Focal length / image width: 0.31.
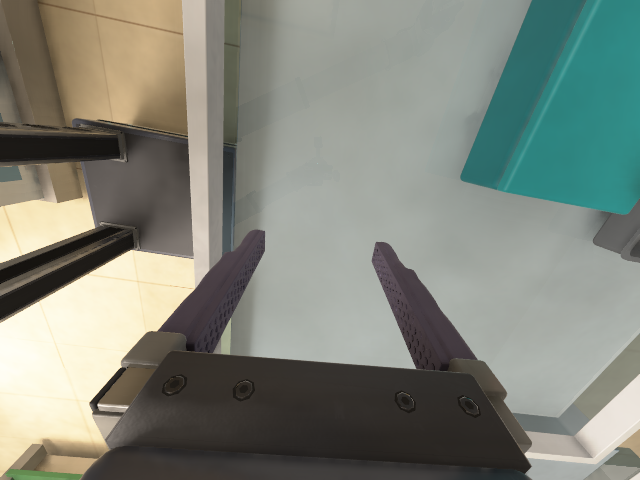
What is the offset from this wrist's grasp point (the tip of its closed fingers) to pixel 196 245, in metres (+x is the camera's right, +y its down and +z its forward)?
(-0.184, 0.004, 0.168)

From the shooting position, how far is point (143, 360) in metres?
0.062

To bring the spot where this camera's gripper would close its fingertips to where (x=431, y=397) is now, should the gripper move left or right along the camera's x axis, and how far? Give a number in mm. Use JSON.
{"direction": "right", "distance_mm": 27}

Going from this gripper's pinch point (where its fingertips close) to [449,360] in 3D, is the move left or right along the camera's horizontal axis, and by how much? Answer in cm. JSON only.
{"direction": "right", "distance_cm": 4.4}

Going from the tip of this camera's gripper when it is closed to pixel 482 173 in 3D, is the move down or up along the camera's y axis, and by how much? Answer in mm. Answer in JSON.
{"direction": "up", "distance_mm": 90}

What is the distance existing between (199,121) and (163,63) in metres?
0.981

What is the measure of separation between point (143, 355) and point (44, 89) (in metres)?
1.476

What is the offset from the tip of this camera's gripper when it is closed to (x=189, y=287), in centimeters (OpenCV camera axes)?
(-77.0, 27.6, 115.8)

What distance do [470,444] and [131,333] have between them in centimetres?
197.6

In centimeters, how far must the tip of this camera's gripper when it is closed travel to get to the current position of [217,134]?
24.3

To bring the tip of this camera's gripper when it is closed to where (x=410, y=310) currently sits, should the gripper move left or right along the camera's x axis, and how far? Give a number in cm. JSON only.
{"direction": "right", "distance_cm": 4.1}

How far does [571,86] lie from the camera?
21.4 cm

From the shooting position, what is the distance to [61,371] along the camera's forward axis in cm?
159.5

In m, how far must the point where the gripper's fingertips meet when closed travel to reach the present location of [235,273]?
0.072

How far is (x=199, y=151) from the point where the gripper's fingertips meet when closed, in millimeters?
225

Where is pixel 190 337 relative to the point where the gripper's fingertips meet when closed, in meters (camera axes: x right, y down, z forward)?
(-0.042, 0.027, -0.094)

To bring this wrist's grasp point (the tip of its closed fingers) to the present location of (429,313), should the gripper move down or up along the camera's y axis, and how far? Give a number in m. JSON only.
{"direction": "down", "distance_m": 0.027}

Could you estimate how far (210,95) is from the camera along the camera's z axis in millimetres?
269

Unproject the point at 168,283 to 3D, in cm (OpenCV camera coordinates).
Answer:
(-88.6, 25.4, 131.5)

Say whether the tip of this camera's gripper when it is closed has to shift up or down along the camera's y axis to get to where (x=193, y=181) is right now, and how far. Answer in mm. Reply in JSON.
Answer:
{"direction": "up", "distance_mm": 83}
